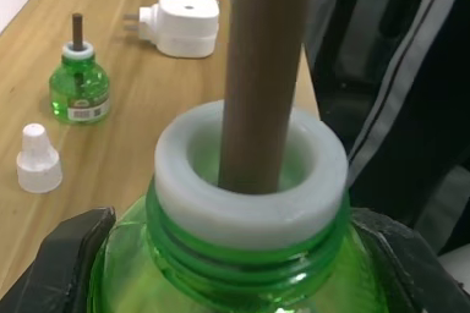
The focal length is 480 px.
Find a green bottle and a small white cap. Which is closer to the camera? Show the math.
Green bottle: at (78, 82), depth: about 30.8 cm
Small white cap: at (38, 164), depth: about 26.5 cm
Comparison: 26.5 < 30.8
Closer to the camera: small white cap
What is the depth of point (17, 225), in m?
0.258
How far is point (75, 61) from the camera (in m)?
0.302
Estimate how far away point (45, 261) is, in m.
0.072
